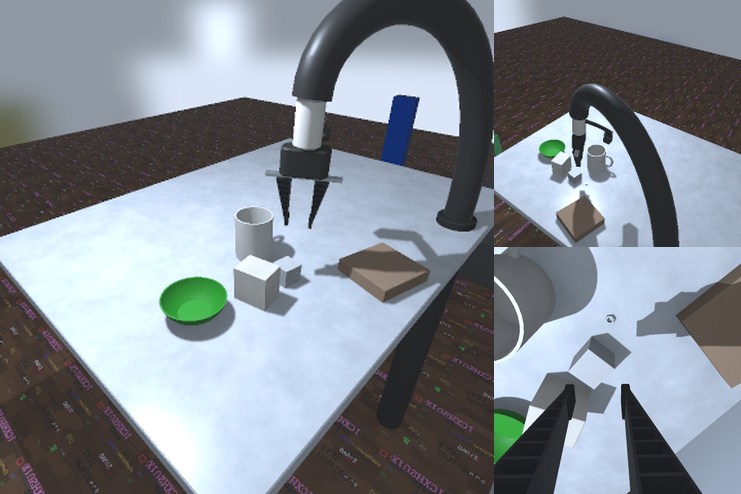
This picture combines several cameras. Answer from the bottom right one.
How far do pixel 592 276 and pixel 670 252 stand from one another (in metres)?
0.086

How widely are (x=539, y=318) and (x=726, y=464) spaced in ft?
2.090

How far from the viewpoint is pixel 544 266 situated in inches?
8.63

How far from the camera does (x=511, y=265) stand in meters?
0.168

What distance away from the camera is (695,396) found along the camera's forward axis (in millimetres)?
313

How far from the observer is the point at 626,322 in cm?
25.2

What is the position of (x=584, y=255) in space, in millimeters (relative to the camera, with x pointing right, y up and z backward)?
(-35, 121, -214)

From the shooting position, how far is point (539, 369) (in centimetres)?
28.5

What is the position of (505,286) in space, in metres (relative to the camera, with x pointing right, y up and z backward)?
(-0.077, 0.058, -0.140)

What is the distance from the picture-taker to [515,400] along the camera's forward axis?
31.3 centimetres

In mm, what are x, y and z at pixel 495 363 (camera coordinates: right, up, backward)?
(-102, 6, -170)

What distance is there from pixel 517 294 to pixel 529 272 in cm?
5.2

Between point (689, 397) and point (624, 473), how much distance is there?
0.718 ft

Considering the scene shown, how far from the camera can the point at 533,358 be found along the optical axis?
27.6 cm

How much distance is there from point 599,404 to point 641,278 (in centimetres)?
18.9

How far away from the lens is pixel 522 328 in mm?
155

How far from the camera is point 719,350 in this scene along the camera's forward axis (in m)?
0.241
